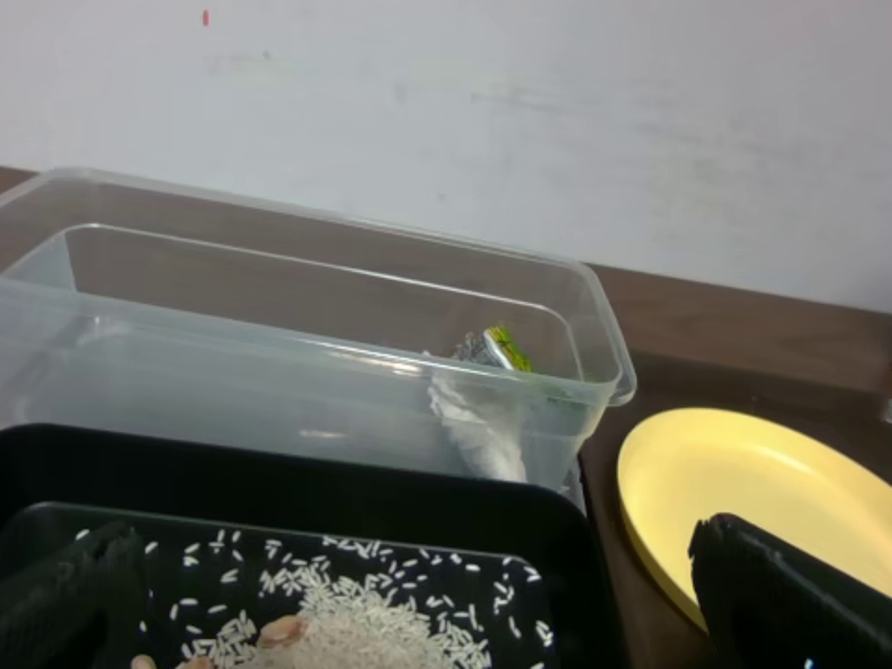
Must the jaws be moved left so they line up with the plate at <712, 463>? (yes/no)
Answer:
No
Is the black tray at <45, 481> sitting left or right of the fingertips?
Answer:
left
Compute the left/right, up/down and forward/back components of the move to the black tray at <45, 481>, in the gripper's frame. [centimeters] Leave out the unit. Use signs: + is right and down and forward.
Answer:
[-16.6, 10.4, 14.1]
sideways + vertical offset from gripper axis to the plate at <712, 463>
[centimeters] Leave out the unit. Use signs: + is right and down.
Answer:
[18.5, 16.4]
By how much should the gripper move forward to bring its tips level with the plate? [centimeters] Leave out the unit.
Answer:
23.2
